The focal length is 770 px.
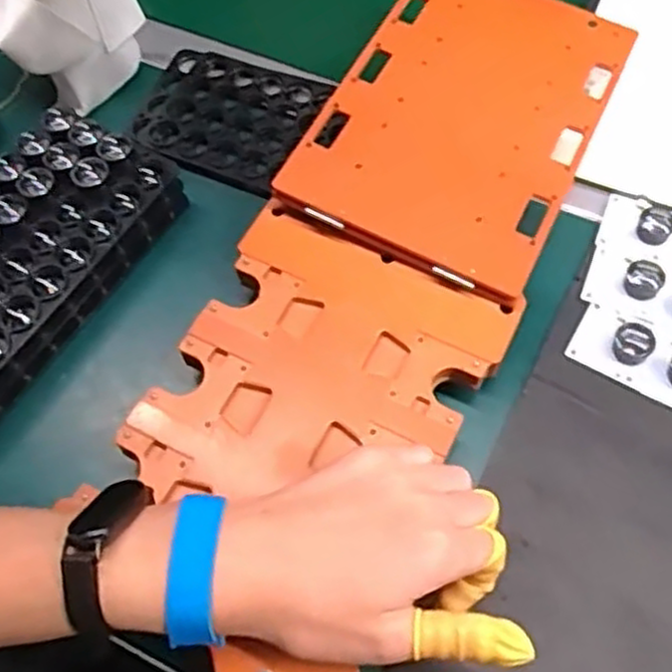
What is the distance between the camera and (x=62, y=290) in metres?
0.451

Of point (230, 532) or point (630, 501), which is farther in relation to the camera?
point (630, 501)

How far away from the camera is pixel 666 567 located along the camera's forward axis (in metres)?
0.408

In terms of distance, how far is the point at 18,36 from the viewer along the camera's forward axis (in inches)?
18.68

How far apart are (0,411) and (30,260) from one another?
8.9cm

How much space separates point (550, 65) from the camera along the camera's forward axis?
1.607 ft

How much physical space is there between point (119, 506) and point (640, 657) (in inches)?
10.31

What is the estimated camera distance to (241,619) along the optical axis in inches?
13.14

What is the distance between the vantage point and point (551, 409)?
0.440 metres

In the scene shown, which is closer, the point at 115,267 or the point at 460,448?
the point at 460,448

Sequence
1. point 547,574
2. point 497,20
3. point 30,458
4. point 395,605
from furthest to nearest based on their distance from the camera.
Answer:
point 497,20 > point 30,458 > point 547,574 > point 395,605

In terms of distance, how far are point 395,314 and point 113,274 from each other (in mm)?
186

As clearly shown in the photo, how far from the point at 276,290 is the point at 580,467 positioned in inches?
7.81

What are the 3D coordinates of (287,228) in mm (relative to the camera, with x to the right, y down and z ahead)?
(-30, -66, 467)

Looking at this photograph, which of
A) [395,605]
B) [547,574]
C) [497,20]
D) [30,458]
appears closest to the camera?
[395,605]

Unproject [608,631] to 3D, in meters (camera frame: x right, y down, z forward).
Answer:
(0.137, 0.147, 0.395)

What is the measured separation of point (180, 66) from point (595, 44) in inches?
12.01

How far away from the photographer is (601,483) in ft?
1.394

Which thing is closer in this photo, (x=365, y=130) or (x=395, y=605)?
(x=395, y=605)

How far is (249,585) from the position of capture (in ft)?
1.093

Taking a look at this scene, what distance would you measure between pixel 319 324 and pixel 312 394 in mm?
43

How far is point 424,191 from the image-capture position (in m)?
0.455

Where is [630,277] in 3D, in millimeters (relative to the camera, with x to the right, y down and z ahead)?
(181, -36, 463)
